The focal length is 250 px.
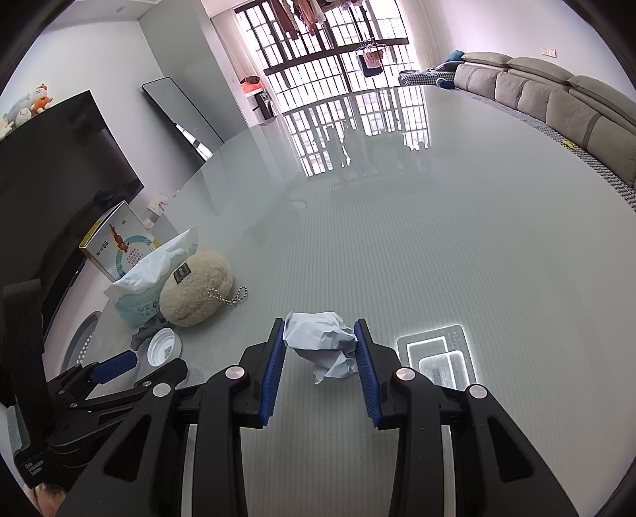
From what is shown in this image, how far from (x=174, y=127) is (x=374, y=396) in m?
2.293

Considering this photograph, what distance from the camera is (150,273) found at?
0.182 meters

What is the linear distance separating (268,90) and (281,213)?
351.1 cm

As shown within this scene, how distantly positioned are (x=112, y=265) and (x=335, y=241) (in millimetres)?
220

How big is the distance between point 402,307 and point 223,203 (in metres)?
0.331

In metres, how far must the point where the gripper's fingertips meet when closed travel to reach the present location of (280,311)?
0.062

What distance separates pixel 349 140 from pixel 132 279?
38.6 cm

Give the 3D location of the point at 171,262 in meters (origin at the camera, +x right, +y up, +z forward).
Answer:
(-0.136, 0.008, 0.196)

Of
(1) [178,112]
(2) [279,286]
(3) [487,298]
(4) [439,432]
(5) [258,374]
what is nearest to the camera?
(4) [439,432]

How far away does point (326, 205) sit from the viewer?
26.2cm

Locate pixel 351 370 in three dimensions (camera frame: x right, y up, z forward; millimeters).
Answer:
(15, -46, 106)

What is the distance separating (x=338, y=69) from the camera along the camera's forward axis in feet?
8.922

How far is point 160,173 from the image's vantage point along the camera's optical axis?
4.547 ft

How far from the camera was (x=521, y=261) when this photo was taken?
139mm

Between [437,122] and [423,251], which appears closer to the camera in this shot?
[423,251]

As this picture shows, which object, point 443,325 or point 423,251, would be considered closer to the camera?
point 443,325

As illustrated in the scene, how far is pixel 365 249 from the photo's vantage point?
0.200m

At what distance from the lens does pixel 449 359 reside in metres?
0.121

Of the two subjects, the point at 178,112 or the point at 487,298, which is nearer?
the point at 487,298

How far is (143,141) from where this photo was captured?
3.943 feet

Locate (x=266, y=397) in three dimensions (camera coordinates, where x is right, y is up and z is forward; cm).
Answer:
(-1.7, -4.2, 7.2)

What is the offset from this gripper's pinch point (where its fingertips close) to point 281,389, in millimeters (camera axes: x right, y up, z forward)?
(-24, -39, 12)

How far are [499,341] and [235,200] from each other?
0.373 m

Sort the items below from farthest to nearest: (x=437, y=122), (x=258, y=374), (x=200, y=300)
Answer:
1. (x=437, y=122)
2. (x=200, y=300)
3. (x=258, y=374)

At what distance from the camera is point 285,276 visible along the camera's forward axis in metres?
0.208

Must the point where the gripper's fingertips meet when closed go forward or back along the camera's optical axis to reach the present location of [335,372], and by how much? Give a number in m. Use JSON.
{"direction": "back", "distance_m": 0.024}

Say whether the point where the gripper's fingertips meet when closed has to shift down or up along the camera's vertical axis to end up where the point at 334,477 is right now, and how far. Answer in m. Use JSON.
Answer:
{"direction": "down", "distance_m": 0.074}
